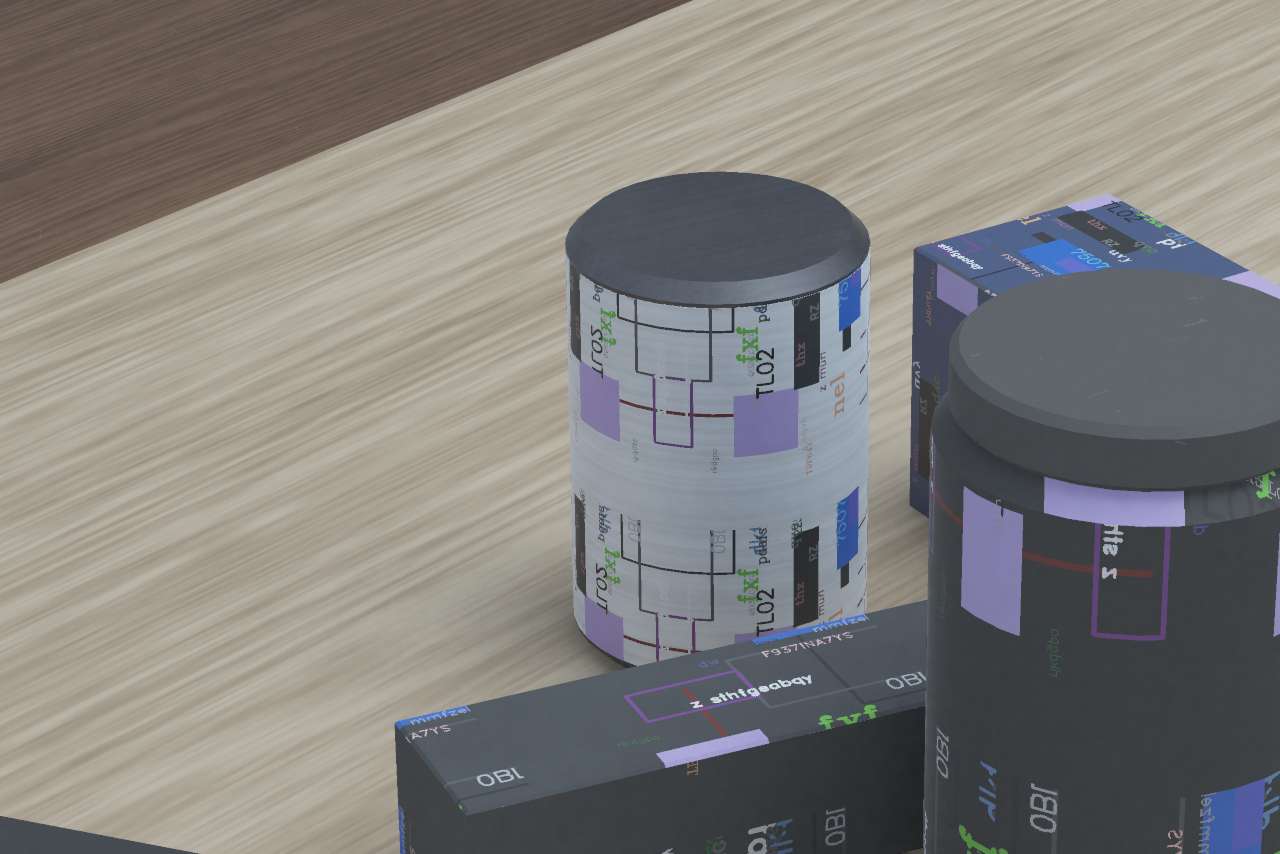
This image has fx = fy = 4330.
How far is the can at (716, 413) from where the picture was taken? Use mm. 1031 mm
What is the distance between the camera and the spot at (1001, 256)? Use mm. 1113 mm
Range to the spot at (553, 552)? Use mm. 1134 mm
How far does the spot at (782, 672) lie from the point of view of this shot? Use mm. 997 mm
What's the straight distance from the can at (716, 413) over to the spot at (702, 813)? Use mm. 109 mm
Find the distance between the spot at (428, 207) and the spot at (553, 552). Use mm. 230 mm
Calculate the distance from the spot at (525, 25) to the spot at (1001, 256). Use mm. 2041 mm
